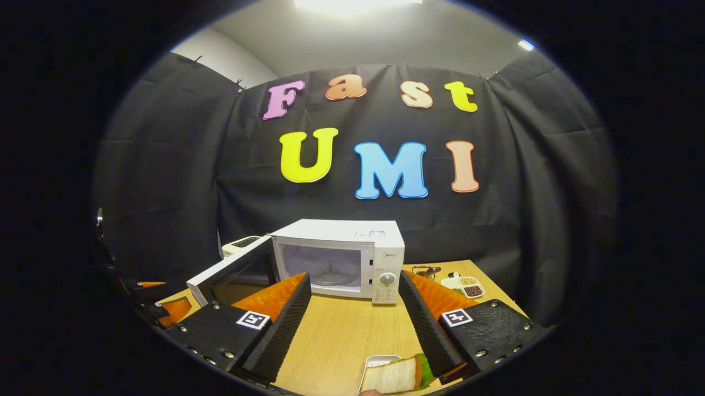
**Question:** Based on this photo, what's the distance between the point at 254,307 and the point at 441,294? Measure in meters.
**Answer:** Somewhere around 0.126 m.

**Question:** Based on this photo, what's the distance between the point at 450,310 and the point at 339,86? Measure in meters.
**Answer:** Somewhere around 1.144 m.

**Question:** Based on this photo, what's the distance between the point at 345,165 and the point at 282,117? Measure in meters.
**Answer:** Somewhere around 0.526 m.

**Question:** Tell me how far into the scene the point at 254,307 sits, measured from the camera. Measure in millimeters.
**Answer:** Somewhere near 79 mm.

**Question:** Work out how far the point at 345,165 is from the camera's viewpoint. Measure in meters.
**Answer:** Somewhere near 0.828 m.

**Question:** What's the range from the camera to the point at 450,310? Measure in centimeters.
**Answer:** It's roughly 7.6 cm from the lens.

